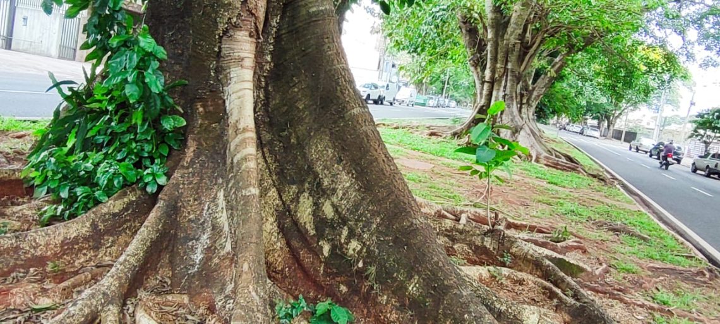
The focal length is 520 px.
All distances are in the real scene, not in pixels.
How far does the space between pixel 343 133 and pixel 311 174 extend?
0.28 m

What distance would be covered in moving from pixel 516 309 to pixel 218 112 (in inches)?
76.9

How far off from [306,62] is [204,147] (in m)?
0.72

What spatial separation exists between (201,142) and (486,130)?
71.6 inches

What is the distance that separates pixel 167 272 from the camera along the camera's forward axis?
2.49 m

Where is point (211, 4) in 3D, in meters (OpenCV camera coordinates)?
(-0.78, -0.82, 2.70)

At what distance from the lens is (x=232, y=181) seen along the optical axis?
2492 mm

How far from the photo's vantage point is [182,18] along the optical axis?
9.09 feet

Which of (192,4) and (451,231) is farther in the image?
(451,231)

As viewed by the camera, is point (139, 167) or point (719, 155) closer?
point (139, 167)

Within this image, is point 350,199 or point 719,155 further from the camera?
point 719,155

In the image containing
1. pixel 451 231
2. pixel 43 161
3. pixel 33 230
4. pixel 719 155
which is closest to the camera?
pixel 33 230

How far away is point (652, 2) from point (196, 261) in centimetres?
1185

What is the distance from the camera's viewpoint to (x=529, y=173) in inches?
465

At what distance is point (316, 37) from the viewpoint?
2928 mm

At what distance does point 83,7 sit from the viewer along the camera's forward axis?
2.76m

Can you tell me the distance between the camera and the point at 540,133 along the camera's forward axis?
26.2 meters

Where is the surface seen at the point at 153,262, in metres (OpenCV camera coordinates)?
(-0.99, 0.49, 2.48)

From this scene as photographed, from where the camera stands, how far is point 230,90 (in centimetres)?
268

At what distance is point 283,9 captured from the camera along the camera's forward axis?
2.93 meters

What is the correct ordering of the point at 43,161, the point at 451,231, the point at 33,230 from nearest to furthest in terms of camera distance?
the point at 33,230 < the point at 43,161 < the point at 451,231

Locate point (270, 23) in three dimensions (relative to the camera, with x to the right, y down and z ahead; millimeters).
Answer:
(-506, -776, 2898)

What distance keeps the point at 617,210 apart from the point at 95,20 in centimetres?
858
